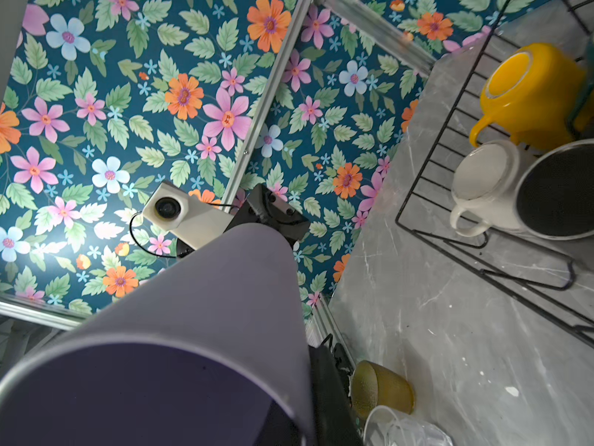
Judging by eye, pixel 120,203 is 27.5 inches from the camera.
Of pixel 534,213 and pixel 368,256, the lower depth value goes to pixel 534,213.
Between pixel 434,419 and pixel 32,47, the object deeper in the scene is pixel 32,47.
As the crow flies, pixel 351,85 to pixel 32,47 is 30.8 inches.
The camera's distance to pixel 351,85 comes out to 28.2 inches.
The distance from the camera to pixel 193,145 is 27.3 inches.
